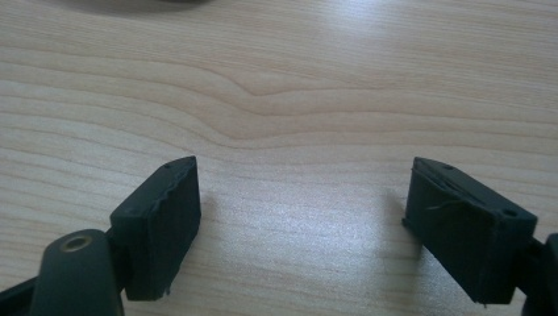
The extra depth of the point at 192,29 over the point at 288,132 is 3.3 centimetres.
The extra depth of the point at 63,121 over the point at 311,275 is 3.0 centimetres.
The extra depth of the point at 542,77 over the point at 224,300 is 4.6 centimetres.
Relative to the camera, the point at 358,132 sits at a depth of 12.0 centimetres.
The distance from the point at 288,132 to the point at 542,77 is 12.5 centimetres.
